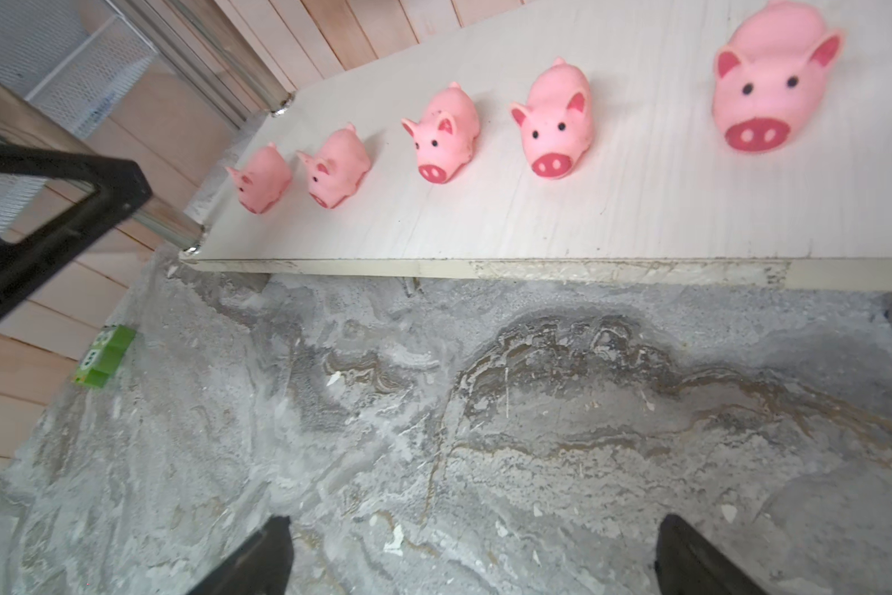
If a person has spotted the neighbour pig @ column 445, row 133, is looking rightward in the picture the right advice for finding the figurine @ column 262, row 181?
A: no B: yes

A

Gripper's leading side when heading for the figurine, camera view: right or left?
A: right B: left

B

Would a camera move just long enough to touch the neighbour pig be too short to touch the figurine?
A: no B: yes

B

